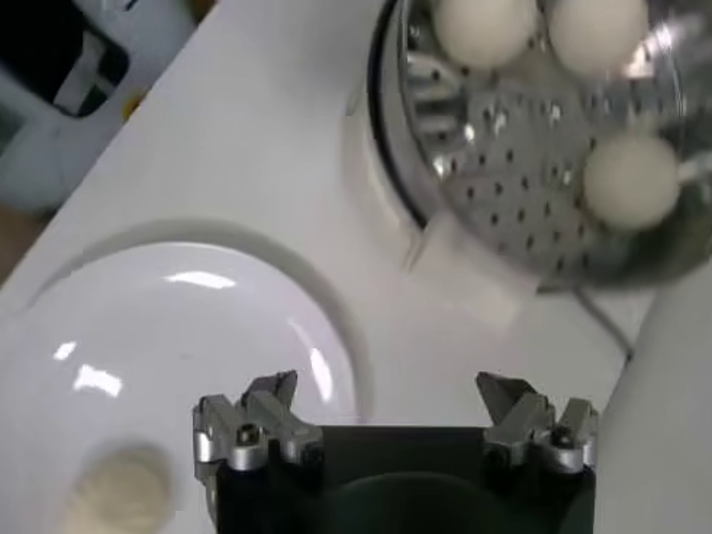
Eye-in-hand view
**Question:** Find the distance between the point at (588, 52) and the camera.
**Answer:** about 35.9 cm

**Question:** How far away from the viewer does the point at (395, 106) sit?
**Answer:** about 30.9 cm

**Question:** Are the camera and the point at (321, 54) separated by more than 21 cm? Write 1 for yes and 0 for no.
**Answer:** 1

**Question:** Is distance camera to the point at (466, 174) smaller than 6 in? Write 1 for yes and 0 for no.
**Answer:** 0

